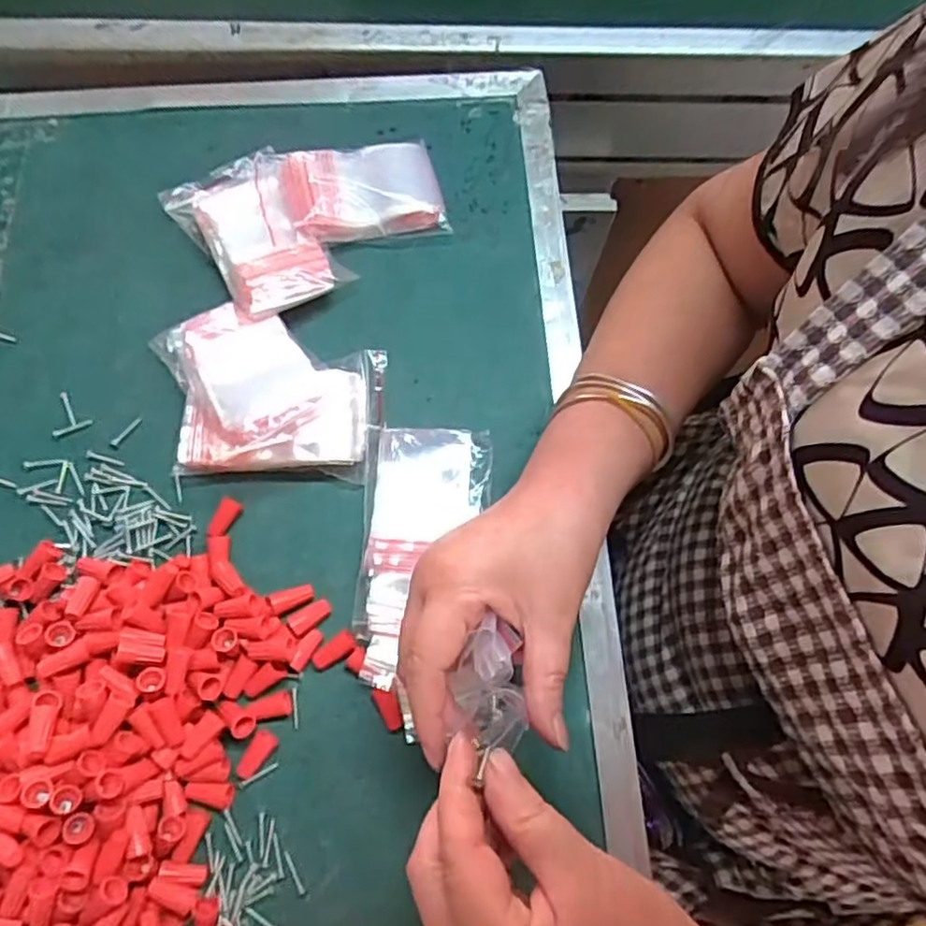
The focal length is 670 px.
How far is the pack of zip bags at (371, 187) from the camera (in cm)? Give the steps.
Edges: (283, 200), (438, 184)
True size ≈ 9.7 cm
Apparent size = √((438 - 283)² + (200 - 184)²) = 156 px
Depth = focal length · true size / apparent size = 670 · 9.7 / 156 = 41.7 cm
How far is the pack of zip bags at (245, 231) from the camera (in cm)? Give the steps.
Edges: (216, 169), (299, 305)
True size ≈ 9.6 cm
Apparent size = √((299 - 216)² + (305 - 169)²) = 159 px
Depth = focal length · true size / apparent size = 670 · 9.6 / 159 = 40.5 cm
